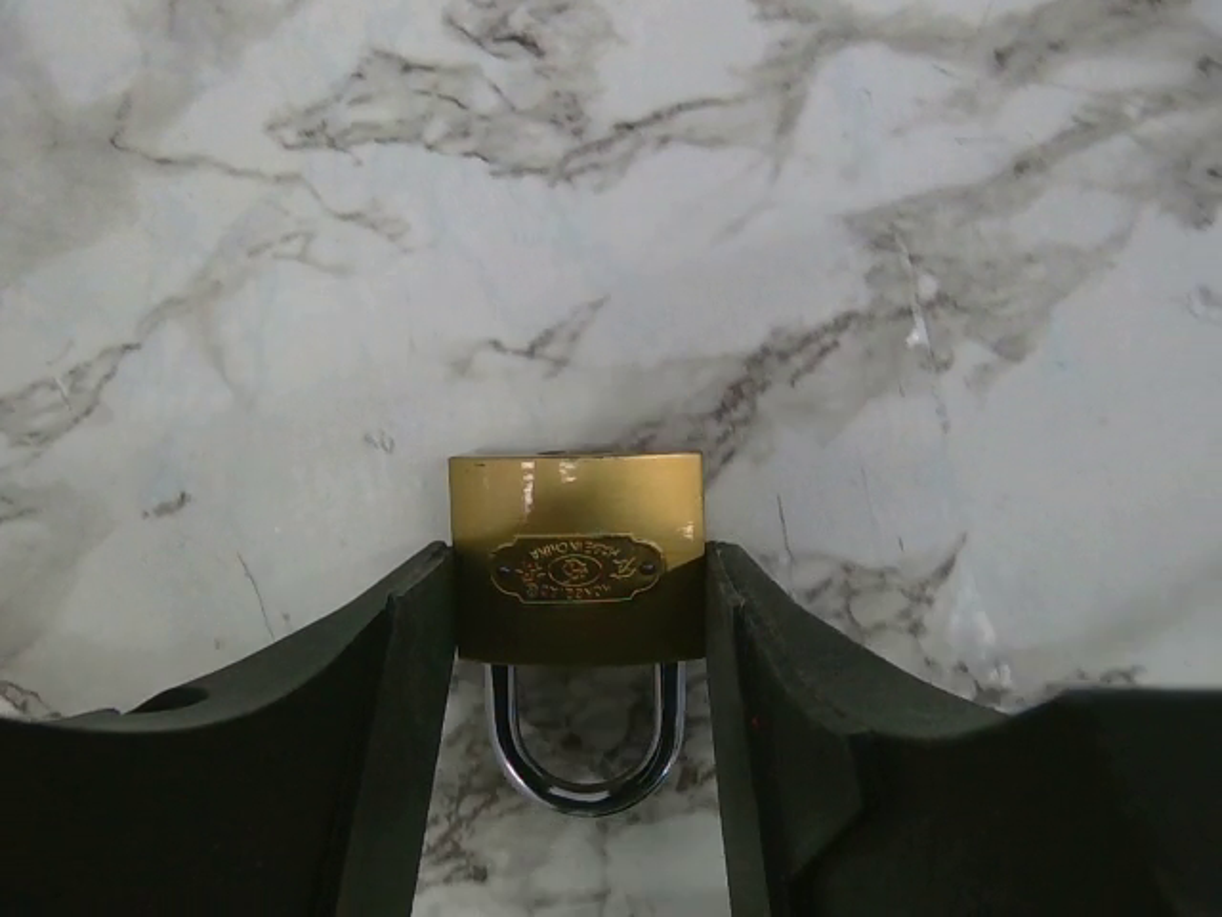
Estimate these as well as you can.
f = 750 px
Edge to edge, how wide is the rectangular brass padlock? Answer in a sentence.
The rectangular brass padlock is approximately 1.8 in in width.

